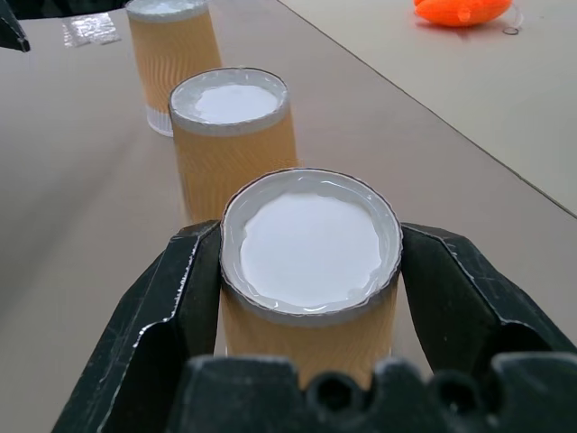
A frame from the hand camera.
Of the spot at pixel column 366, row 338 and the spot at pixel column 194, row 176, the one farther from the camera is the spot at pixel column 194, row 176.
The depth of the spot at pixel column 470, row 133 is 29.2 cm.
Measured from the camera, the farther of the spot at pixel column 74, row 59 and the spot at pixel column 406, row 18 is the spot at pixel column 406, row 18.
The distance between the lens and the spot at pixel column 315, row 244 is 9.8 cm.
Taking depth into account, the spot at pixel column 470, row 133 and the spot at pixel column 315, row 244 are 25.4 cm apart.
